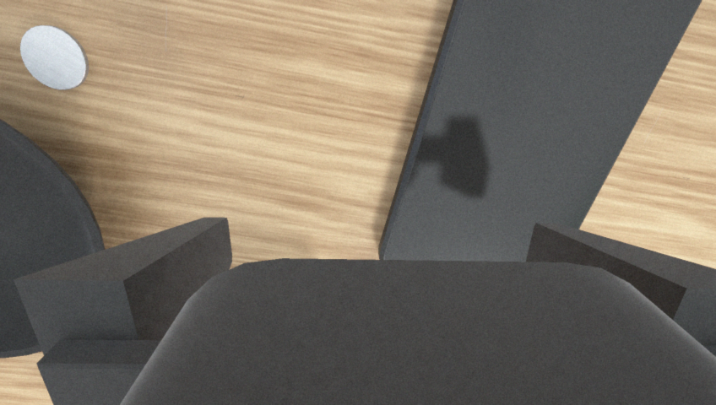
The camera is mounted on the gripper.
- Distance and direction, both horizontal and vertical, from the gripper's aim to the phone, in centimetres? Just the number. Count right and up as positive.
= 4.9, 3.1
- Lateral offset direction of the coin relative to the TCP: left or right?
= left
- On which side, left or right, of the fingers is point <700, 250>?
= right
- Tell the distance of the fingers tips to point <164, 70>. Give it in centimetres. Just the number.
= 8.9
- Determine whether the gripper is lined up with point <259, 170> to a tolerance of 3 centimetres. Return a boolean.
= False
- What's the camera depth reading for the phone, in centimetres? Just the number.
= 12.3
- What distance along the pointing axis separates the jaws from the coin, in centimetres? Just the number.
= 2.7
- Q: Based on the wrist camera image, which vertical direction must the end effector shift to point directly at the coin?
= up
